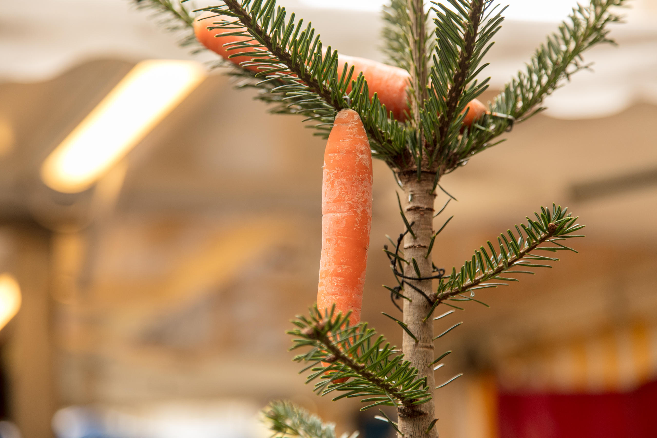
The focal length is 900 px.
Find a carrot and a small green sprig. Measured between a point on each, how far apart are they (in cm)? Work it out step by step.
Carrot: at (369, 69), depth: about 51.5 cm
Small green sprig: at (510, 255), depth: about 47.2 cm
Difference across the image: about 12.8 cm
Depth difference = 51.5 - 47.2 = 4.3 cm
Distance = sqrt(difference across the image^2 + depth difference^2) = sqrt(12.8^2 + 4.3^2) = 13.5 cm
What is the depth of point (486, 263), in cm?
47.8
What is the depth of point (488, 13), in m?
0.461
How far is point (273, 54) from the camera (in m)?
0.466
